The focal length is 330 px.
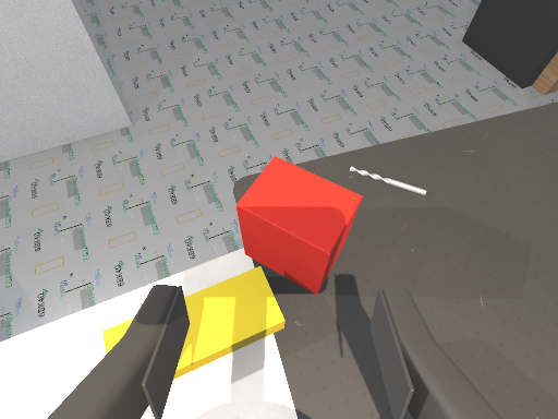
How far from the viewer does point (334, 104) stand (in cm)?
143.2

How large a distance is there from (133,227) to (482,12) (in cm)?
177.0

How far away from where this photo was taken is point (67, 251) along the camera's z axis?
3.473 feet

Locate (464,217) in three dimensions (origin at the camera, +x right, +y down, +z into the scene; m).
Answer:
(0.118, 0.005, 0.213)

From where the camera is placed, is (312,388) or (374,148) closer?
(312,388)

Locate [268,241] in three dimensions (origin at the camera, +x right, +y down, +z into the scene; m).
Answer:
(-0.005, 0.016, 0.164)

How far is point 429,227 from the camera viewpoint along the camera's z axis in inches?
8.21

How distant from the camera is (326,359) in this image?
168 millimetres

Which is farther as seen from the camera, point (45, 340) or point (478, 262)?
point (478, 262)

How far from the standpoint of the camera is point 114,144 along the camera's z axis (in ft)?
4.270

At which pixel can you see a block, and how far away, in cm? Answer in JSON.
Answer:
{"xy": [221, 320], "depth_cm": 16.2}

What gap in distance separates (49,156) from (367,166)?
55.24 inches

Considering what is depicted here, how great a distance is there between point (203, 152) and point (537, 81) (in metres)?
1.487

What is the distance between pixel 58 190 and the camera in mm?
1184

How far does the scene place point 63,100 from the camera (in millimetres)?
1161

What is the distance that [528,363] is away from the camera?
6.59 inches

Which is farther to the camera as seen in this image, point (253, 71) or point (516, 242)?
point (253, 71)

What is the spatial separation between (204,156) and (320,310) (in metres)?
1.162
